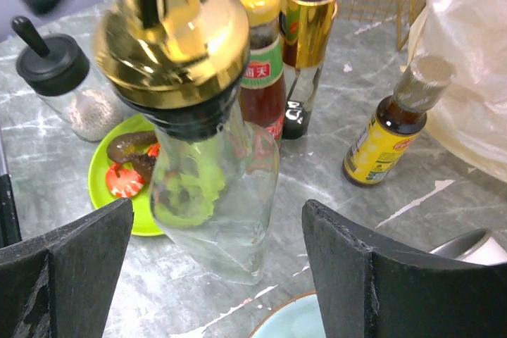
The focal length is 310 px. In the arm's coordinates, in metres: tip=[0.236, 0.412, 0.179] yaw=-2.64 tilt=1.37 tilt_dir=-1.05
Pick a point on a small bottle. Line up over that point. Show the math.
Small bottle: at (398, 120)
Where the gripper would land: (216, 205)
Offset right in the picture ≈ 0.126 m
Offset up in the picture ≈ 0.084 m
Picture right, in the arm's axes = (cos(yaw), sin(yaw)) = (cos(-2.64), sin(-2.64)) = (-0.877, -0.481)
Picture up, in the arm's axes = (-sin(yaw), cos(yaw)) = (0.481, -0.877)
Move = offset right · picture right + offset up · picture up = 0.126 · (-0.877, -0.481) + 0.084 · (0.481, -0.877) = (-0.070, -0.134) m
New position = tip + move = (0.236, 0.412) + (-0.070, -0.134) = (0.166, 0.278) m
Distance to move = √((-0.070)² + (-0.134)²) = 0.151 m
Lined up before moving (within 0.02 m)? 0.151 ≥ 0.02, so no
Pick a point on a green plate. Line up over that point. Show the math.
Green plate: at (145, 228)
Where the gripper would land: (216, 205)
Offset right in the picture ≈ -0.095 m
Offset up in the picture ≈ 0.037 m, after correcting for the viewing angle (in raw pixels, the point is below the landing spot)
Picture right, in the arm's axes = (cos(yaw), sin(yaw)) = (cos(-2.64), sin(-2.64)) = (-0.877, -0.481)
Picture up, in the arm's axes = (-sin(yaw), cos(yaw)) = (0.481, -0.877)
Move = offset right · picture right + offset up · picture up = -0.095 · (-0.877, -0.481) + 0.037 · (0.481, -0.877) = (0.101, 0.013) m
New position = tip + move = (0.236, 0.412) + (0.101, 0.013) = (0.337, 0.425) m
Distance to move = √(0.101² + 0.013²) = 0.102 m
Lined up before moving (within 0.02 m)? 0.102 ≥ 0.02, so no
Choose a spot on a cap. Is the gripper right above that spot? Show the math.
Cap: at (429, 74)
Where the gripper would land: (216, 205)
Offset right in the picture ≈ 0.131 m
Offset up in the picture ≈ 0.088 m
Picture right, in the arm's axes = (cos(yaw), sin(yaw)) = (cos(-2.64), sin(-2.64)) = (-0.877, -0.481)
Picture up, in the arm's axes = (-sin(yaw), cos(yaw)) = (0.481, -0.877)
Move = offset right · picture right + offset up · picture up = 0.131 · (-0.877, -0.481) + 0.088 · (0.481, -0.877) = (-0.073, -0.140) m
New position = tip + move = (0.236, 0.412) + (-0.073, -0.140) = (0.163, 0.272) m
Distance to move = √((-0.073)² + (-0.140)²) = 0.158 m
Lined up (within 0.02 m)? 0.158 ≥ 0.02, so no
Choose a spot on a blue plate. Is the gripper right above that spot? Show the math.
Blue plate: at (294, 322)
Where the gripper would land: (216, 205)
Offset right in the picture ≈ 0.046 m
Offset up in the picture ≈ -0.048 m
Picture right, in the arm's axes = (cos(yaw), sin(yaw)) = (cos(-2.64), sin(-2.64)) = (-0.877, -0.481)
Picture up, in the arm's axes = (-sin(yaw), cos(yaw)) = (0.481, -0.877)
Move = offset right · picture right + offset up · picture up = 0.046 · (-0.877, -0.481) + (-0.048) · (0.481, -0.877) = (-0.063, 0.020) m
New position = tip + move = (0.236, 0.412) + (-0.063, 0.020) = (0.173, 0.432) m
Distance to move = √((-0.063)² + 0.020²) = 0.066 m
Lined up (within 0.02 m)? 0.066 ≥ 0.02, so no
